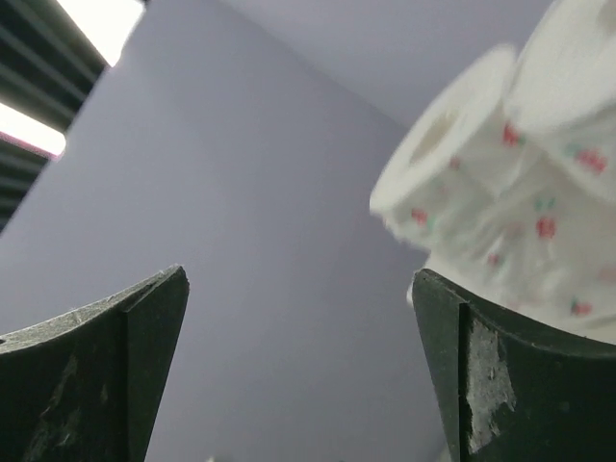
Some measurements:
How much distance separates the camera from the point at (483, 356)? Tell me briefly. Roughly 8.7 cm from the viewpoint.
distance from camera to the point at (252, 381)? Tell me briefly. Estimated at 67.4 cm.
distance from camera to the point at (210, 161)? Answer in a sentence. Its depth is about 65.6 cm.
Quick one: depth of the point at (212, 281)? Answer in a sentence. I'd estimate 66.2 cm.
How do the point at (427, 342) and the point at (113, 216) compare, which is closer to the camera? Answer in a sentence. The point at (427, 342) is the nearer one.
